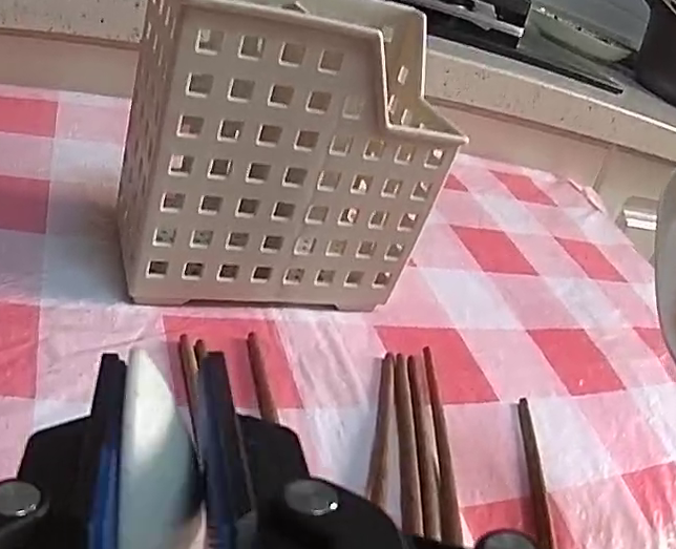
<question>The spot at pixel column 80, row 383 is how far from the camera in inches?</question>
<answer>9.6</answer>
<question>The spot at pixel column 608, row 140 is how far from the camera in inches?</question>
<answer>26.3</answer>
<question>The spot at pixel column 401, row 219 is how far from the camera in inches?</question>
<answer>12.7</answer>
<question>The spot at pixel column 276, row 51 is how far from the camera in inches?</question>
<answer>9.5</answer>
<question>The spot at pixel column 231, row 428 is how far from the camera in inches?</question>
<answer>3.6</answer>
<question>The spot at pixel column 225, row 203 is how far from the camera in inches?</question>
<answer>10.9</answer>
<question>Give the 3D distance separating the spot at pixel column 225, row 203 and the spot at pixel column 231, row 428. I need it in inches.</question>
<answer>7.7</answer>
